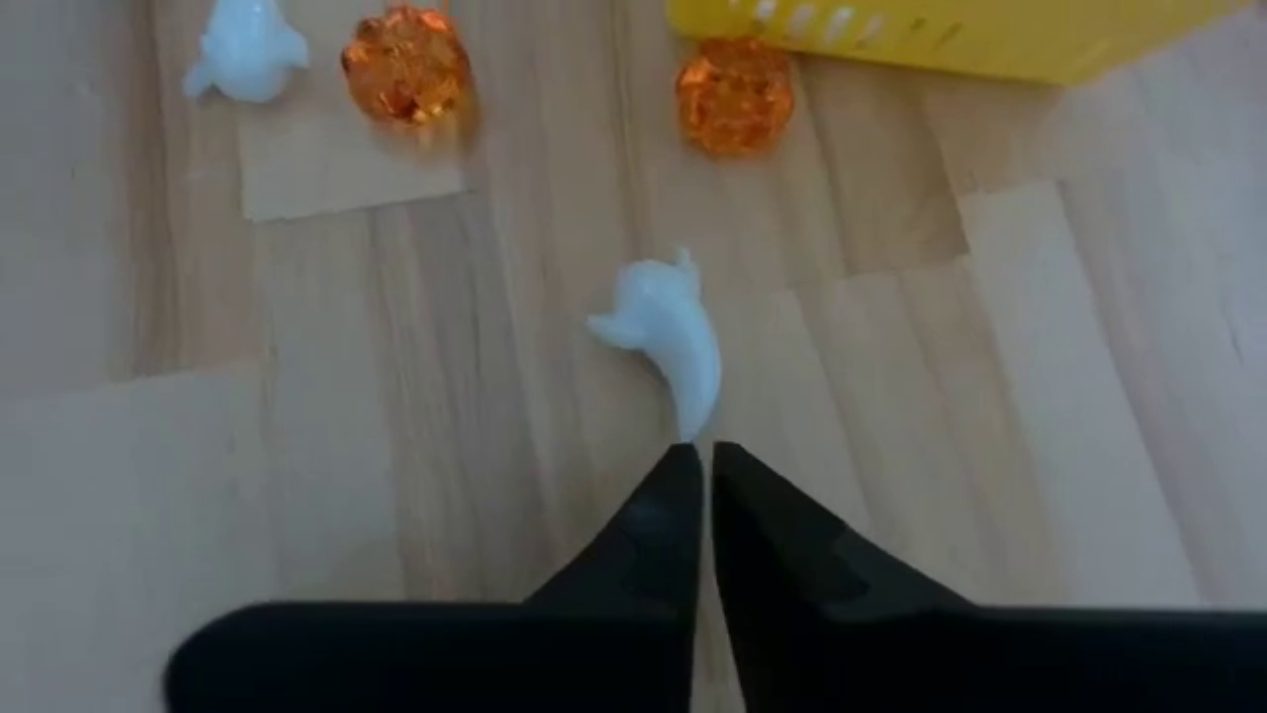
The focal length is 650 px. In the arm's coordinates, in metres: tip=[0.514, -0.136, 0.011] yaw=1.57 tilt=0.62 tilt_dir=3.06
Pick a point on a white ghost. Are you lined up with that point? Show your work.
White ghost: pixel (666, 339)
Spot straight below the gripper: (697, 471)
Error right in the image ≈ -0.006 m
Error up in the image ≈ 0.023 m
Image right, in the arm's axes = (cos(yaw), sin(yaw)) = (cos(1.57), sin(1.57)) = (0.001, 1.000)
Image up, in the arm's axes = (-sin(yaw), cos(yaw)) = (-1.000, 0.001)
Move = error right × image right + error up × image up = -0.006 × (0.001, 1.000) + 0.023 × (-1.000, 0.001) = (-0.023, -0.006) m
Target = tip + move = (0.514, -0.136) + (-0.023, -0.006) = (0.491, -0.142) m
Distance to move = √((-0.023)² + (-0.006)²) = 0.024 m
Lined up (within 0.02 m)? 0.024 ≥ 0.02, so no
